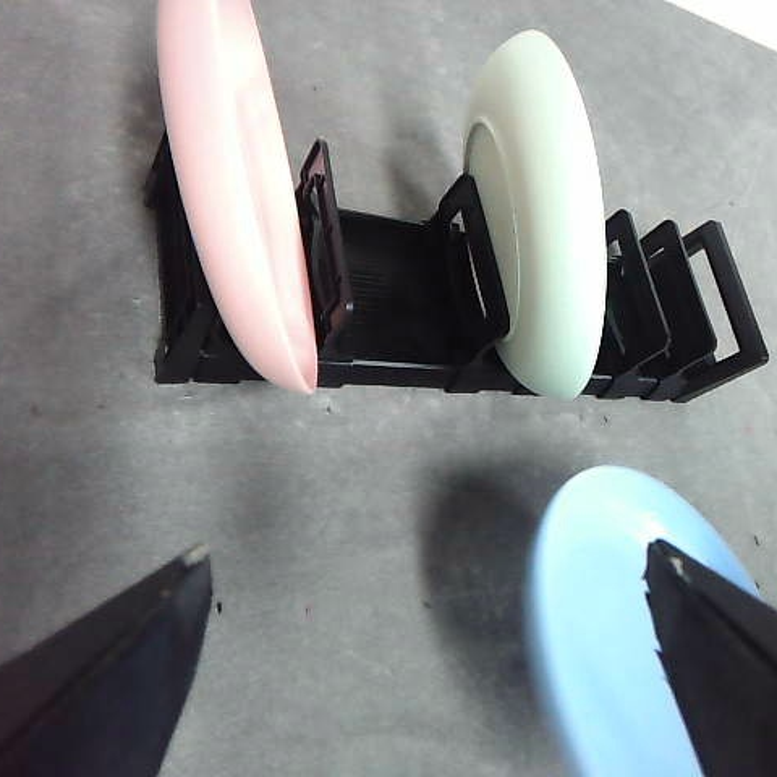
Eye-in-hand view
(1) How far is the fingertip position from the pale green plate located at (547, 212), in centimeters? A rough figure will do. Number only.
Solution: 24
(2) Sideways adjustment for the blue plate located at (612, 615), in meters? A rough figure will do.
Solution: right 0.09
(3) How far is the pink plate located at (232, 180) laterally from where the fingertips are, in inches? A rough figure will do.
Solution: left 3
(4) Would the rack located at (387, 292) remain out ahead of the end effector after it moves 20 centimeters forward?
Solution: yes
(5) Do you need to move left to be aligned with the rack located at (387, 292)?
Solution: yes
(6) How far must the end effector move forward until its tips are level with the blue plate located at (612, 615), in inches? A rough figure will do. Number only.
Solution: 8
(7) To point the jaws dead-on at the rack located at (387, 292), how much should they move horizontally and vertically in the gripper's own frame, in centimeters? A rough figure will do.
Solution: left 3; down 3
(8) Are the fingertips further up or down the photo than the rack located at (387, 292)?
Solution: down
